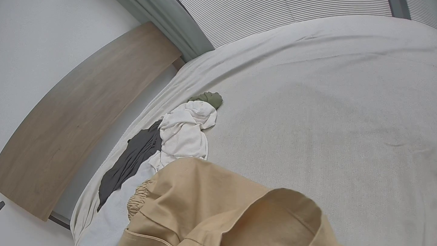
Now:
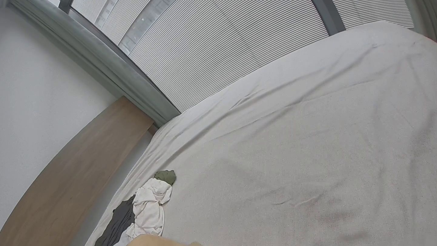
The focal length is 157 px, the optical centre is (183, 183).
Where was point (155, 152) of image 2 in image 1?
[184, 82]
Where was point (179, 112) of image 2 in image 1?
[213, 48]
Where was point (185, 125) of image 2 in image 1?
[227, 55]
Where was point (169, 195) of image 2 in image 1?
[213, 119]
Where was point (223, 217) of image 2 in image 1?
[316, 149]
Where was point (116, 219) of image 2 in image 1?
[133, 149]
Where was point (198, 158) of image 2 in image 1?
[255, 82]
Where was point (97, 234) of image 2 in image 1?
[106, 168]
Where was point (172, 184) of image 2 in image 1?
[217, 108]
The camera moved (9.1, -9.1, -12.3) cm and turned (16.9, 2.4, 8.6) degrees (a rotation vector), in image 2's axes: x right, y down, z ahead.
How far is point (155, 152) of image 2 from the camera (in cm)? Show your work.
In image 1: (184, 82)
Lens distortion: too large to triangulate
Depth ~ 100.2 cm
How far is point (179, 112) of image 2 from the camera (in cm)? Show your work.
In image 1: (213, 48)
Lens distortion: too large to triangulate
Depth ~ 131.4 cm
